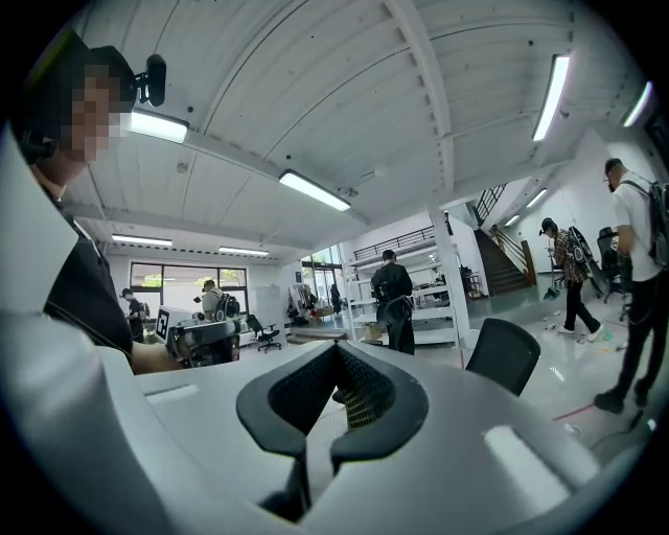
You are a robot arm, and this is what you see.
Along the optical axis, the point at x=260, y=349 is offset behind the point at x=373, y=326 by 0.7 metres.
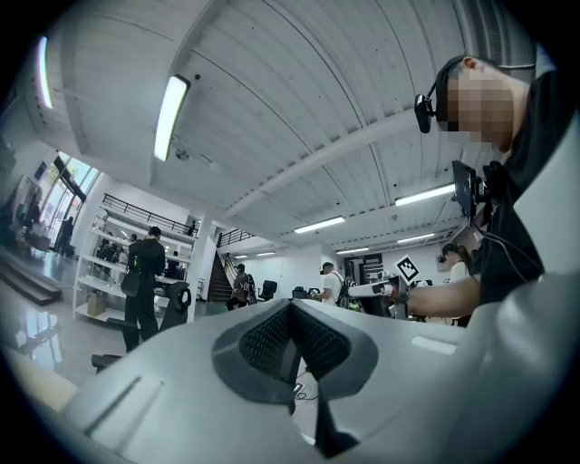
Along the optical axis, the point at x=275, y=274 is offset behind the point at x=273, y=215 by 2.1 metres.
